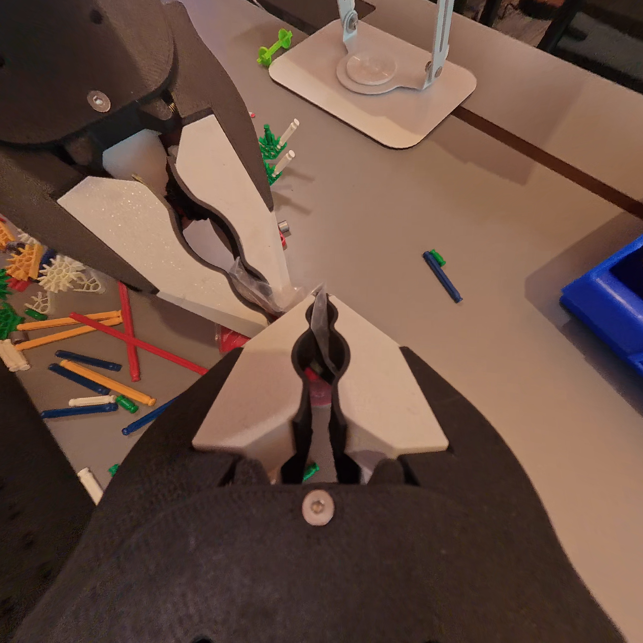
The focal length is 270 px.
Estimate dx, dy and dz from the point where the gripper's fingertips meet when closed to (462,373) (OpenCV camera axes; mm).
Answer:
(113, 56, 64)

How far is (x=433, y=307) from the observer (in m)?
0.24

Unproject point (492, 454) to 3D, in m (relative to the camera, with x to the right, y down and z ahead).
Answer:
(0.040, 0.031, 0.063)

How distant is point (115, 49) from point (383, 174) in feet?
0.83

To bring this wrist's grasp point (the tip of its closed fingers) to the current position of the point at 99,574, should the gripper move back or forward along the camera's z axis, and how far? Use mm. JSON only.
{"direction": "back", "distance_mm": 111}

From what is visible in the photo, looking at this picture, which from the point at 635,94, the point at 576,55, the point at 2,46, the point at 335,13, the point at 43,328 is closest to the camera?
the point at 2,46

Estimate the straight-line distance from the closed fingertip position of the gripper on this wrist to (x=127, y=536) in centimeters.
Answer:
12.2

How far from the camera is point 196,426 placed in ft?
0.22

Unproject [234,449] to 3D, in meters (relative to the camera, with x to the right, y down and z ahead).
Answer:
(-0.020, 0.030, 0.063)

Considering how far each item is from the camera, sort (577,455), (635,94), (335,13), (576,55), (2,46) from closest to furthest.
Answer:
1. (2,46)
2. (577,455)
3. (635,94)
4. (335,13)
5. (576,55)

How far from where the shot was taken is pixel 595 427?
0.20 m

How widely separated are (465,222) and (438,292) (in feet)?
0.28

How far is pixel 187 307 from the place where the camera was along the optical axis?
0.11 m

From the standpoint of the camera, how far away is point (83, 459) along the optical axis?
0.655 feet

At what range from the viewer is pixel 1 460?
0.594 ft

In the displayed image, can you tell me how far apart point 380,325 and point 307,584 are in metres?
0.20

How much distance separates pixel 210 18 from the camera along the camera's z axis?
0.39 metres

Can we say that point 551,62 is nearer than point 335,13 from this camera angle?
Yes

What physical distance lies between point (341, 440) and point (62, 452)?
0.801 ft

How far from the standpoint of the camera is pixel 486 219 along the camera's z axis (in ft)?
0.87

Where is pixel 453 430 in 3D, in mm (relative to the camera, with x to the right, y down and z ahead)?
(33, 27, 68)

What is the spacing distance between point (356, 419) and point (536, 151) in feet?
1.26

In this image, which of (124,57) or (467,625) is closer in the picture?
(467,625)

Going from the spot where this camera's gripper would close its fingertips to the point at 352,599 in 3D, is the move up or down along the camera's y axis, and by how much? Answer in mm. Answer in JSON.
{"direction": "down", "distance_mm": 56}

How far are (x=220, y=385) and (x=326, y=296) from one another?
0.215ft

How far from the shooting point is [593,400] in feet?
0.68

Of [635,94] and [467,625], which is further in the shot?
[635,94]
